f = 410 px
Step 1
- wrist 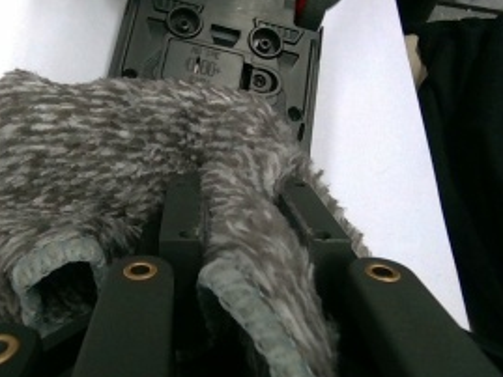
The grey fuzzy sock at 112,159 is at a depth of 4 inches.
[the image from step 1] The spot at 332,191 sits 6 inches from the camera.
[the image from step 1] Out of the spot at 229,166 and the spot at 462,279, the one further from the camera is the spot at 462,279.
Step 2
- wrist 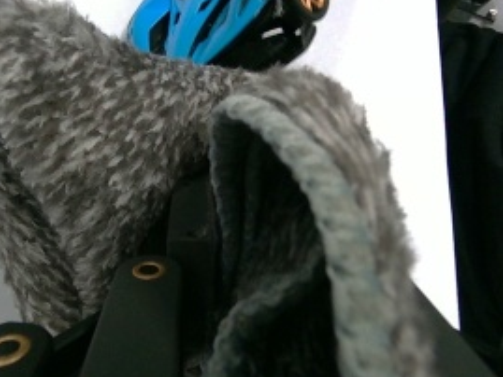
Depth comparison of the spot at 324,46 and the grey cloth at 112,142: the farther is the spot at 324,46.
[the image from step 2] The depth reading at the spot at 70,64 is 3 inches.
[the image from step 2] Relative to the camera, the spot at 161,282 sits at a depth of 3 inches.
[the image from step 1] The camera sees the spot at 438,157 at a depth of 11 inches.
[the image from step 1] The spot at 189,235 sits 3 inches from the camera.
